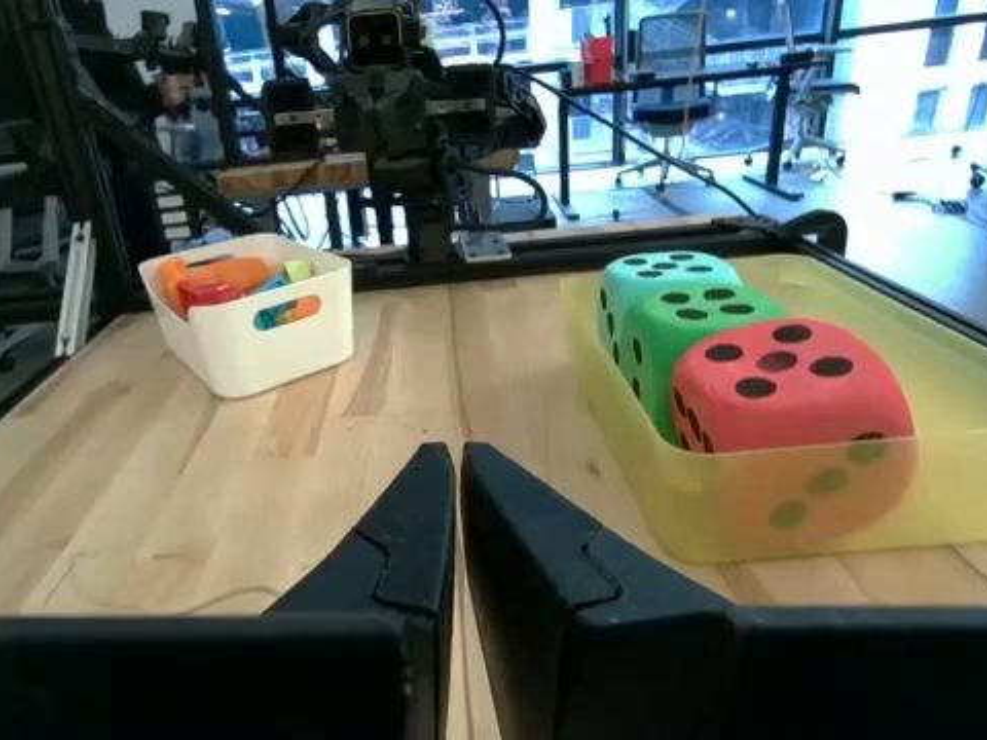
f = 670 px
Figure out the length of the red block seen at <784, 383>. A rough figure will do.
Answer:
About 10 cm.
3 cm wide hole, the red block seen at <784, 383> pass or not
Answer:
No.
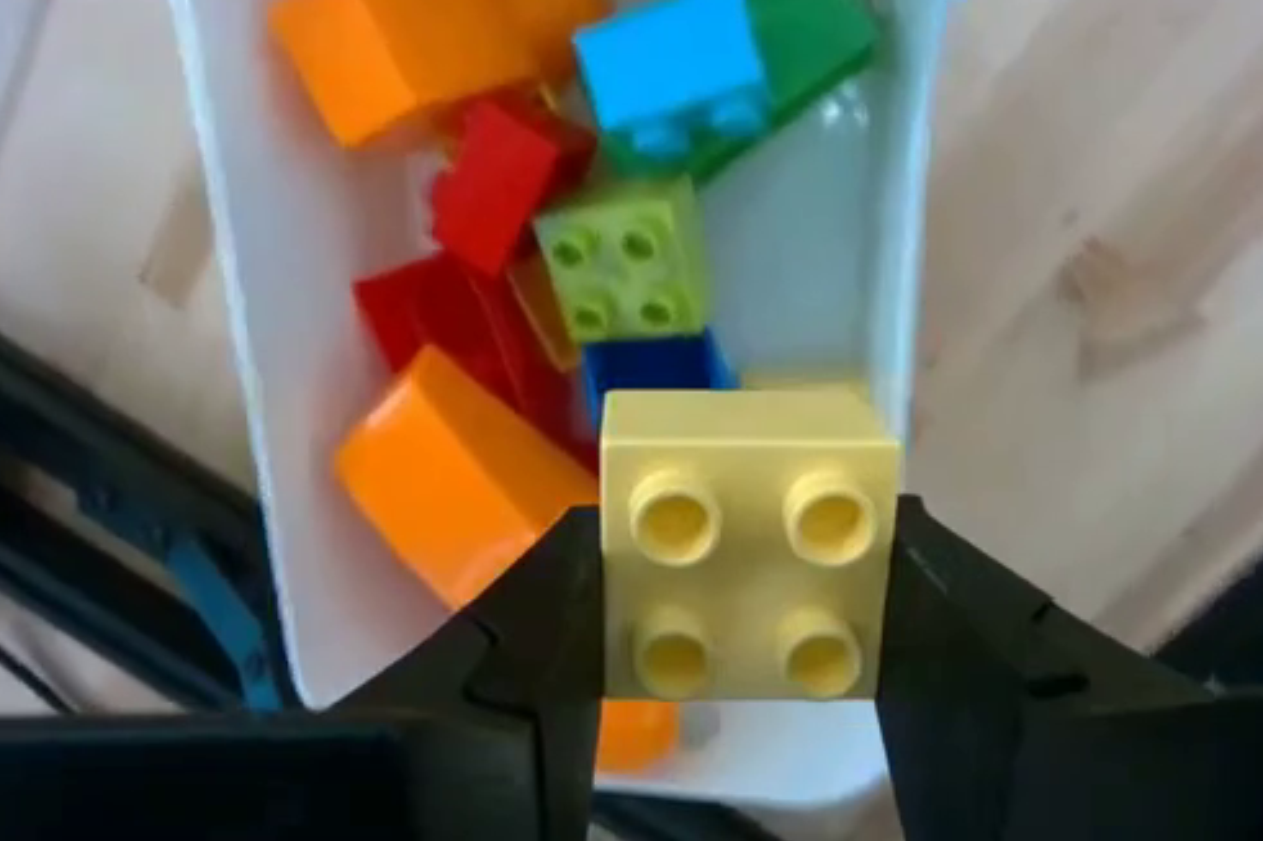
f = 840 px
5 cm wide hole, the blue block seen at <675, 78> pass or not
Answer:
Yes.
